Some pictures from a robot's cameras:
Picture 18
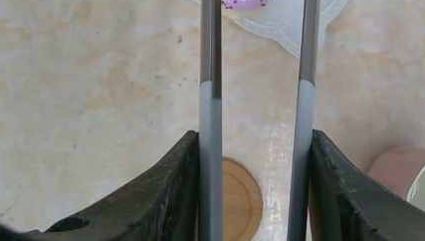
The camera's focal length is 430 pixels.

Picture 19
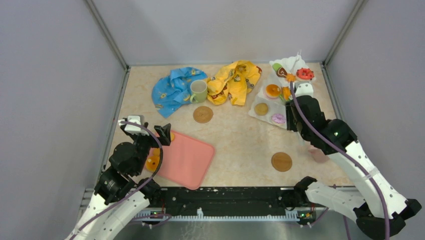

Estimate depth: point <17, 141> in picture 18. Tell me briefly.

About 0.396 metres from the camera.

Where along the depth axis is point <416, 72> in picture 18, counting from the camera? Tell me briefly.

I'd say 0.410 metres.

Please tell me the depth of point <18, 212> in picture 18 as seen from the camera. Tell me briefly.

I'd say 0.399 metres.

